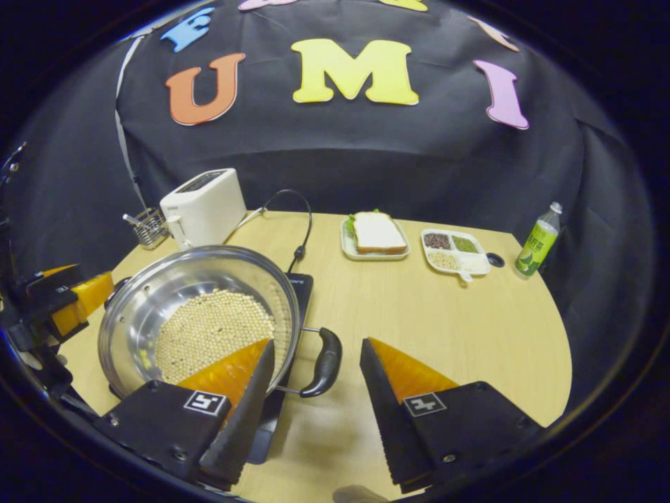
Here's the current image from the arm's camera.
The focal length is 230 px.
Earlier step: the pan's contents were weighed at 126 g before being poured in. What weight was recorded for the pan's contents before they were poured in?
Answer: 126 g
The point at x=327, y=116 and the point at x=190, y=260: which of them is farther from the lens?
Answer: the point at x=327, y=116
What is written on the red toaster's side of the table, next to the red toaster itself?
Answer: The toaster is white, not red, and no writing is readable there.
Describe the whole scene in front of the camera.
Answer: A light wooden table stands in front of a black cloth backdrop decorated with colorful letters. On it are a large metal pan of small pale round pieces, a kitchen appliance, a sandwich on a plate, a divided dish of small foods and a drink. Black and orange gripper jaws reach in from the bottom.
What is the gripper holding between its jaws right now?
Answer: Nothing; the jaws are open and empty.
